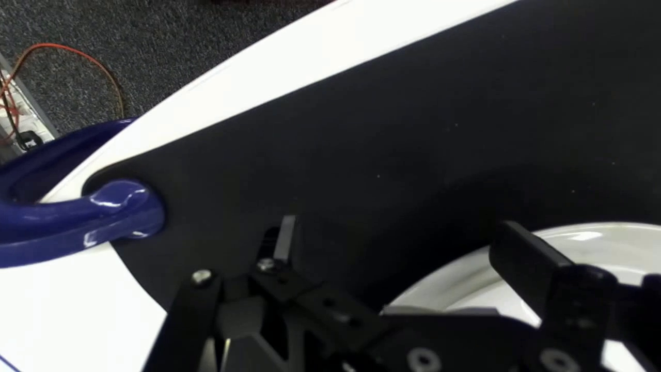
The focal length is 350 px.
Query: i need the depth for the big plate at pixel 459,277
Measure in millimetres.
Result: The camera is 170 mm from the big plate at pixel 459,277.
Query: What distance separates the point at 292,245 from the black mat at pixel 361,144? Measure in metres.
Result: Close to 0.057 m.
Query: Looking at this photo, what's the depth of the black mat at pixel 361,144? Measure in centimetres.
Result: 15.9 cm.
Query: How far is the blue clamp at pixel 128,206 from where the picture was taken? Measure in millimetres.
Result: Somewhere near 155 mm.
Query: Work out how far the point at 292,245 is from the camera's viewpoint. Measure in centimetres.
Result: Looks like 13.2 cm.
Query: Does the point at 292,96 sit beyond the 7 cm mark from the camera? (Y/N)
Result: Y
